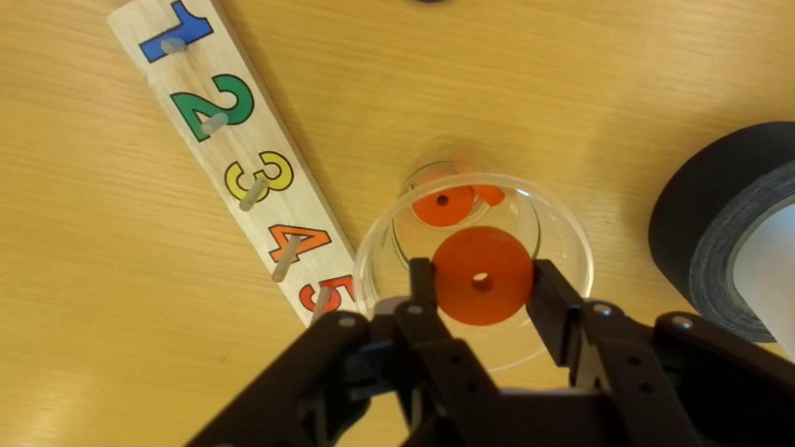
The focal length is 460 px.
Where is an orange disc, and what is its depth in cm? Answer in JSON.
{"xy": [481, 258], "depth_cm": 15.9}
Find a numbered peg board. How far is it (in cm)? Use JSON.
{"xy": [202, 79], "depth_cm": 23.9}
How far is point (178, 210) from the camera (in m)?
0.287
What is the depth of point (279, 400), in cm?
9.0
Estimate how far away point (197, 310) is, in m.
0.323
